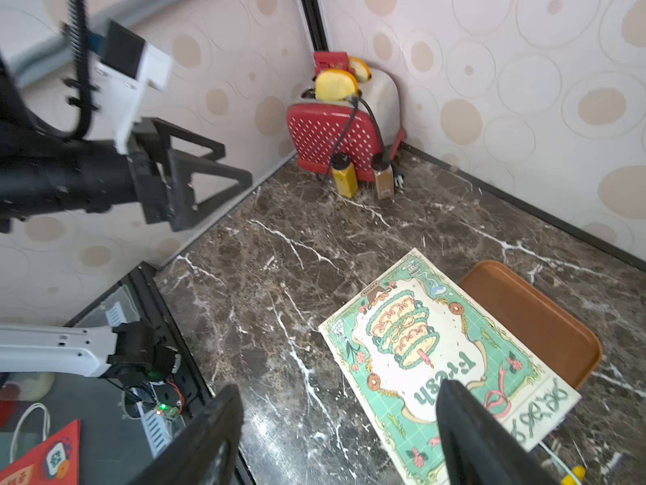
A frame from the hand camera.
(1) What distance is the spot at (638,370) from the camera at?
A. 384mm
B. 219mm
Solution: A
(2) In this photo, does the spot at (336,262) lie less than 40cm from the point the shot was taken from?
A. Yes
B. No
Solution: B
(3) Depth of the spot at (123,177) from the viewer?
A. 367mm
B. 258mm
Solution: B
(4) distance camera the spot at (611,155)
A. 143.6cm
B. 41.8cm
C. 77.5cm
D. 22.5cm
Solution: B
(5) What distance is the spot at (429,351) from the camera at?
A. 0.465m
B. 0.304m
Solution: A
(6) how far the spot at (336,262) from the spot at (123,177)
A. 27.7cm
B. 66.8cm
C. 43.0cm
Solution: C
